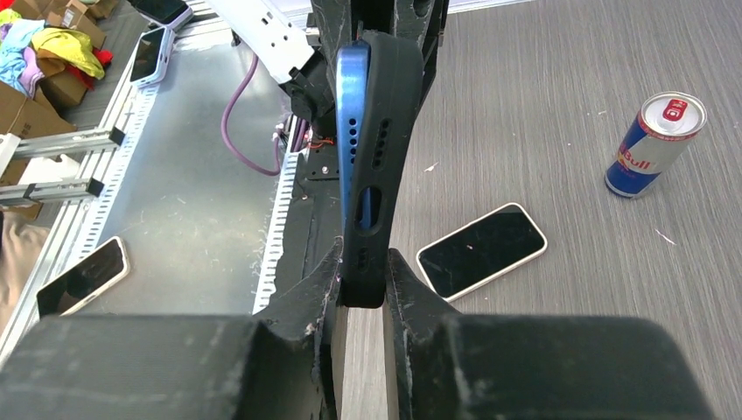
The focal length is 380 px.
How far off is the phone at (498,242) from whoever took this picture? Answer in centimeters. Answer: About 47.0 cm.
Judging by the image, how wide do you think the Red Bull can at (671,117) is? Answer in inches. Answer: About 2.2 in.
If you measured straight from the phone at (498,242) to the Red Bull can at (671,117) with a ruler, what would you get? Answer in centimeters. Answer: About 21.4 cm.
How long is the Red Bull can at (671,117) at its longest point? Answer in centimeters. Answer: About 12.8 cm.
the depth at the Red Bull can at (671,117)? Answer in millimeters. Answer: About 351 mm.
